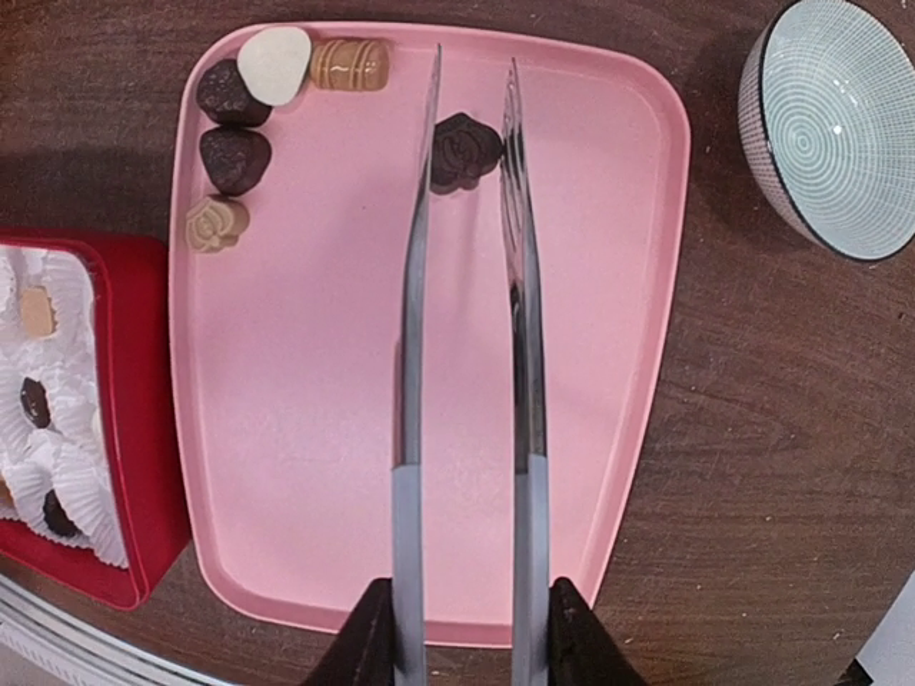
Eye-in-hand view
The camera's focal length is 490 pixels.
> Pushing the red box @ (129, 265) rightward: does that bring it nearer the image centre?
yes
> After flipping this image so left swaps with right, is the patterned bowl @ (827, 85) on the left or right?
left
> If the image is split into two equal columns numbered 0 and 1 from the right, which holds the red box @ (129, 265), column 1 or column 0?
column 1
